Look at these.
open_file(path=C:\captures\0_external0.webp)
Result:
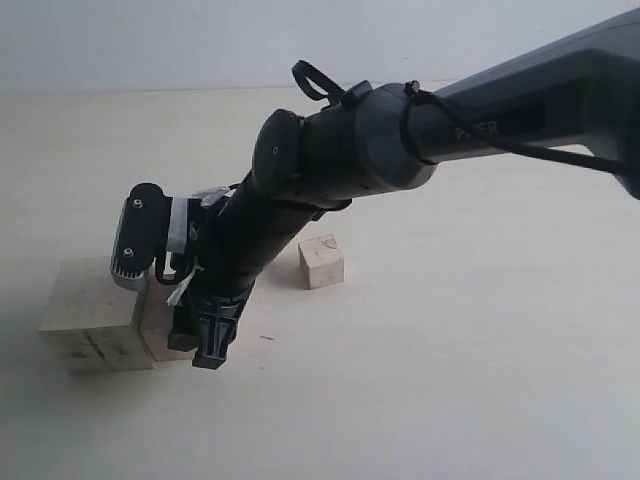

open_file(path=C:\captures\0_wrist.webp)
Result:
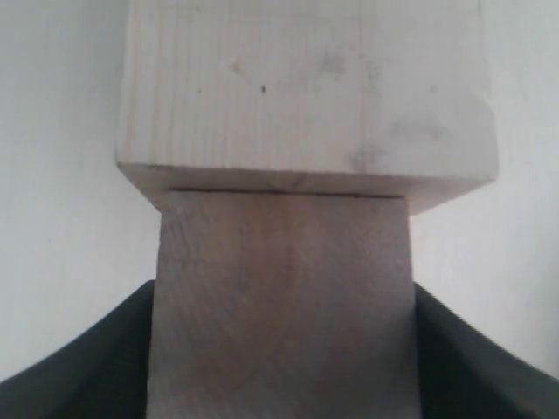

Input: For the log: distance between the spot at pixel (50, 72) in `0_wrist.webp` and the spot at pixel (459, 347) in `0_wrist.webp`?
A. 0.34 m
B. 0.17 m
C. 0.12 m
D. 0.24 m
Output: B.
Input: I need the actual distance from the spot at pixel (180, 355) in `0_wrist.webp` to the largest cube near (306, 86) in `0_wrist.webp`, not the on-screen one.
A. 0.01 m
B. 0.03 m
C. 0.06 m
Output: C.
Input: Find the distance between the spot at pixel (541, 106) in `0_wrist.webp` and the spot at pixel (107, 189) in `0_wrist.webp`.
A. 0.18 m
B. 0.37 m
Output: A.
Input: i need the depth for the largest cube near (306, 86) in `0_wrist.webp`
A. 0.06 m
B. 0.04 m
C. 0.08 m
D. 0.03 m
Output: C.
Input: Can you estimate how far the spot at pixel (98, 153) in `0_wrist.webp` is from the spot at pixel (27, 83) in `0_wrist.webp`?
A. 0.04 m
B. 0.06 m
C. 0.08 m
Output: A.
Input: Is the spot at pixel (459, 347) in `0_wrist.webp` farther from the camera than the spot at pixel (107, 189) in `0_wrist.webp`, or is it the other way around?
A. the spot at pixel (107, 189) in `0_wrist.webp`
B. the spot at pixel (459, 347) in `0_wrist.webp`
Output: A.
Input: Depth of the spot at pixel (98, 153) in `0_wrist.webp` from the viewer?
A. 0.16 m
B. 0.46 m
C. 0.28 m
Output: A.
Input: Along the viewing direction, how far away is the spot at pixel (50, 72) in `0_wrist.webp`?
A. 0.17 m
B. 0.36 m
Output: A.
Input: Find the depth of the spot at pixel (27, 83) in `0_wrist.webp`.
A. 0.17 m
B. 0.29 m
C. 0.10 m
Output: A.
